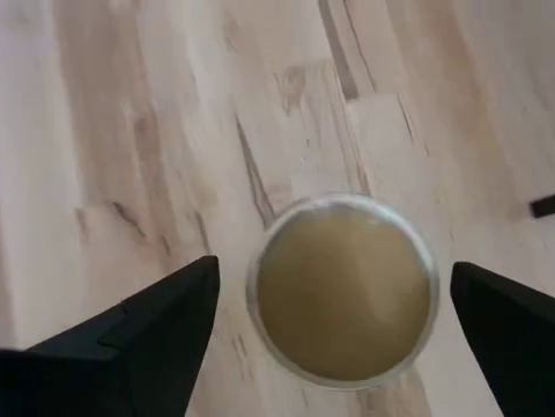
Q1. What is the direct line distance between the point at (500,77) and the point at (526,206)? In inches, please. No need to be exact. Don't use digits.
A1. three inches

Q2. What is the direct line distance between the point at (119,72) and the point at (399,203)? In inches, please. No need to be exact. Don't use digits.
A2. eight inches

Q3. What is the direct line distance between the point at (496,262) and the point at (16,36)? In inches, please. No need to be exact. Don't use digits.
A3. thirteen inches

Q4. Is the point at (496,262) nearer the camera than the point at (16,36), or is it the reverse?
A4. the point at (496,262)

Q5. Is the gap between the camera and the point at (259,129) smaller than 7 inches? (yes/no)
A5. no

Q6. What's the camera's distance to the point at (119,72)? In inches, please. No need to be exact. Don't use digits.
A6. ten inches

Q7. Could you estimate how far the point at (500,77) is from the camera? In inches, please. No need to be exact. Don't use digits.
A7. nine inches

